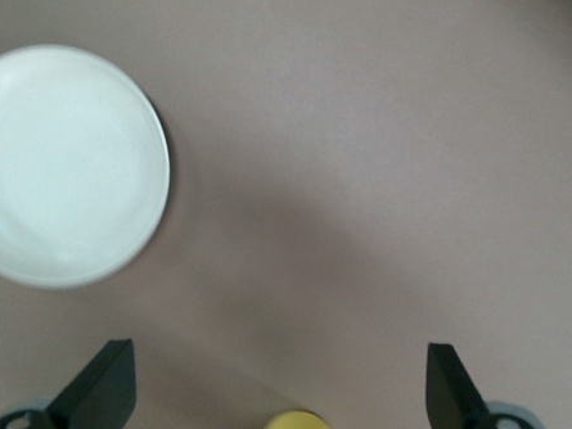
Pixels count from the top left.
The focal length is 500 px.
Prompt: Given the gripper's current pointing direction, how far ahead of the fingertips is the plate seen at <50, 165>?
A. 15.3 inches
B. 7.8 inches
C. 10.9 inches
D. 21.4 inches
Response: C

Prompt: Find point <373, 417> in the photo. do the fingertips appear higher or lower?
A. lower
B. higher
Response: B

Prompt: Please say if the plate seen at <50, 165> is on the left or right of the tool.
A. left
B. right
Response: A

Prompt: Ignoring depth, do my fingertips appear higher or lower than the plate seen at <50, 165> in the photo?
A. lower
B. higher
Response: A

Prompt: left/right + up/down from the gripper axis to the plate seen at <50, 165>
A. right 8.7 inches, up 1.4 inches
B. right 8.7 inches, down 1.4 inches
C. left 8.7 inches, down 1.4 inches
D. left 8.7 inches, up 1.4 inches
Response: D

